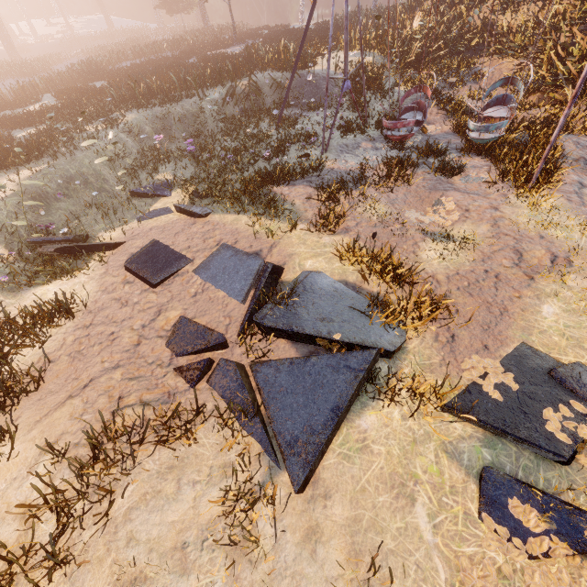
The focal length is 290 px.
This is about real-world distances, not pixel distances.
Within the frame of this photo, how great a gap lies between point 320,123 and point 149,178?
23.2 ft

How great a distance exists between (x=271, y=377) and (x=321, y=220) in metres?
4.42

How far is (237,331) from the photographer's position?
5.18 m

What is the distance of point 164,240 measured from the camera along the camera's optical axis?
754 centimetres

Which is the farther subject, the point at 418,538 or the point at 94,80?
the point at 94,80

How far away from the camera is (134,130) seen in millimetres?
12797

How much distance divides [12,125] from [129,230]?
13100 millimetres

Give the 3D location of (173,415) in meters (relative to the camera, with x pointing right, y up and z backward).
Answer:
(-1.62, -1.65, -3.98)

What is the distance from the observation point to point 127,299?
614 centimetres

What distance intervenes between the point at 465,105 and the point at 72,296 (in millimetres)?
14008

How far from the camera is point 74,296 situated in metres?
6.42

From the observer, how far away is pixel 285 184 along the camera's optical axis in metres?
8.87

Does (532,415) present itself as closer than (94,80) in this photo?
Yes

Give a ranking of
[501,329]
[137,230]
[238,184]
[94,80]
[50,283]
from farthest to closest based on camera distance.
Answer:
[94,80] → [238,184] → [137,230] → [50,283] → [501,329]

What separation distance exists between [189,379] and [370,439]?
2797 millimetres

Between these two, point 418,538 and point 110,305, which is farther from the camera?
point 110,305

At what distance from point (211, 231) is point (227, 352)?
12.6 feet

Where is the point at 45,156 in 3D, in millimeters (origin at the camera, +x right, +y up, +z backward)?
(-8823, 4876, -10438)

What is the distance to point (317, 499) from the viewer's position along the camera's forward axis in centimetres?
337

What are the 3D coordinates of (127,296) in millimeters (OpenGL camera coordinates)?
(-3499, -68, -6203)

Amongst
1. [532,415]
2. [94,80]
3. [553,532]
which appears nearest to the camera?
[553,532]

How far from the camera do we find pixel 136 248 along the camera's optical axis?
7465mm

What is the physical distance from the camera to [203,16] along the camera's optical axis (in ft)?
125
